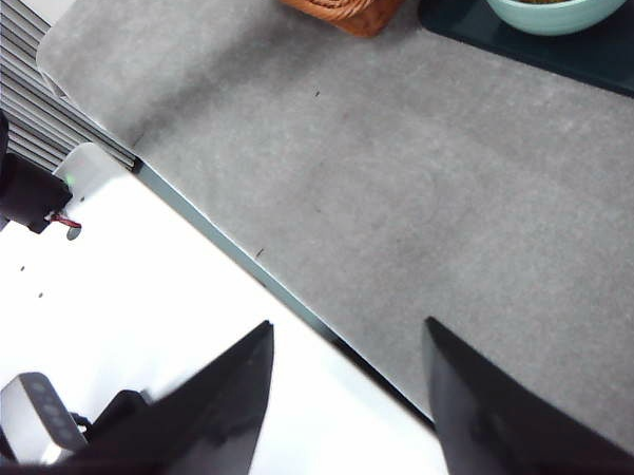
**Give the lateral move that would center the gripper on the bowl seen at x=559, y=12. Use inches. Answer in a sentence.**
It comes to 5.4 inches right.

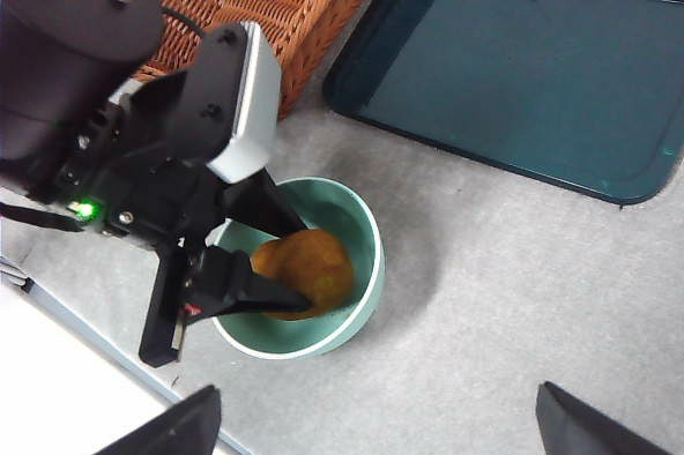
**Give the lateral move that would center the gripper on the dark teal tray seen at x=544, y=82. Use inches. Answer in a sentence.**
It comes to 4.5 inches right.

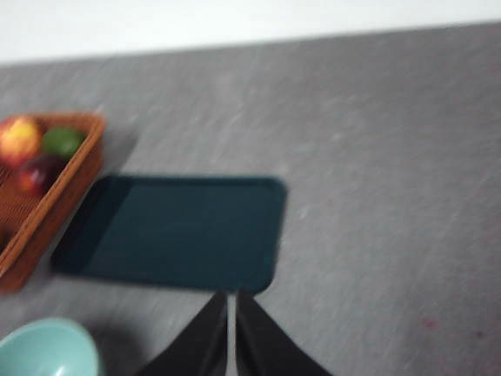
**Give the lateral move that would center the gripper on the dark tray seen at x=175, y=231. Use inches. Answer in a sentence.**
It comes to 2.5 inches left.

